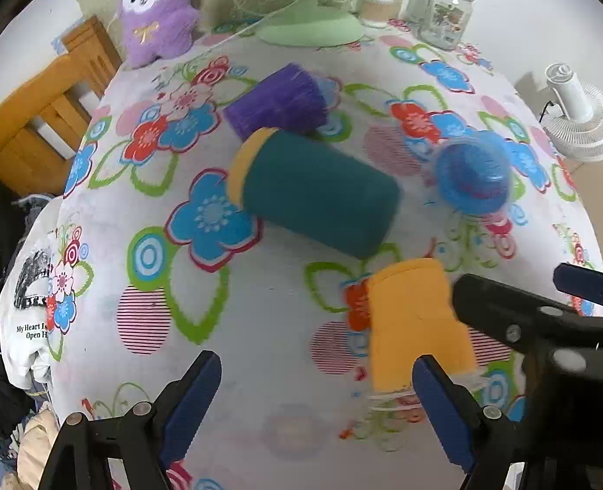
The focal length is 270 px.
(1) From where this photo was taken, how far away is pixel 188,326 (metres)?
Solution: 0.184
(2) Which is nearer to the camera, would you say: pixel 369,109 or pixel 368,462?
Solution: pixel 368,462
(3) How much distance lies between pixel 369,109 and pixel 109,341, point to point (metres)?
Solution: 0.341
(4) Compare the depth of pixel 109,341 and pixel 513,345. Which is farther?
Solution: pixel 109,341
